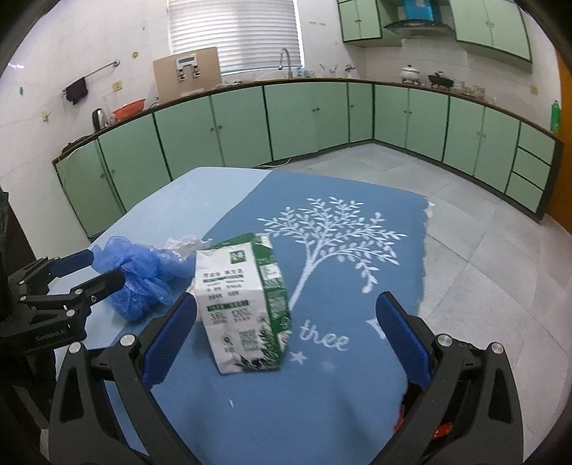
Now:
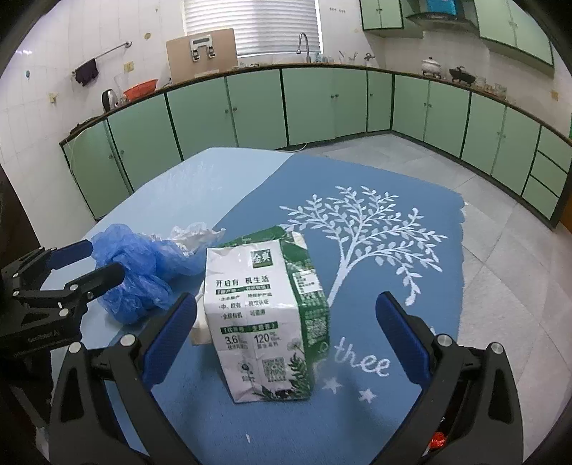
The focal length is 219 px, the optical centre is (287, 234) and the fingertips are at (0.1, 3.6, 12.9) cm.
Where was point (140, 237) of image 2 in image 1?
[140, 247]
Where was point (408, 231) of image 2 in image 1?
[369, 232]
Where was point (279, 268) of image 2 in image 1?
[250, 263]
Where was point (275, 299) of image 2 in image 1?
[246, 284]
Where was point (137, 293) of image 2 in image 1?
[143, 293]
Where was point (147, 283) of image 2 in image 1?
[152, 285]
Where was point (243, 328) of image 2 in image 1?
[223, 305]
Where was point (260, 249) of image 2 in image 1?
[236, 250]
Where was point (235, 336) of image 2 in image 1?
[218, 313]
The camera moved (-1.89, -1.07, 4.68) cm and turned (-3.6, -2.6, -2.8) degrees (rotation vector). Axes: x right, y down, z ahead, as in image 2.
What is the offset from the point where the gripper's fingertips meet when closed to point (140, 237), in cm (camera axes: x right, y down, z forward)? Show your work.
In image 1: (140, 247)
Lens distortion: too large to triangulate
Depth by eye ~ 17.2 cm
Right of the camera ~ -13.8 cm
Down from the camera ~ 0.2 cm
Offset = (right, down, depth) - fingertips = (-13.8, 0.2, 17.2) - (0.1, 3.6, 12.9) = (-13.9, -3.4, 4.3) cm
Between the fingers? no
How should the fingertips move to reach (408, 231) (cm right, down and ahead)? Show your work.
In image 1: (369, 232)
Lens distortion: too large to triangulate
Depth by eye ~ 23.4 cm
Right of the camera ~ 14.5 cm
Down from the camera ~ -0.4 cm
Offset = (right, down, depth) - fingertips = (14.5, -0.4, 23.4) - (0.1, 3.6, 12.9) = (14.4, -4.0, 10.5) cm
Between the fingers? no
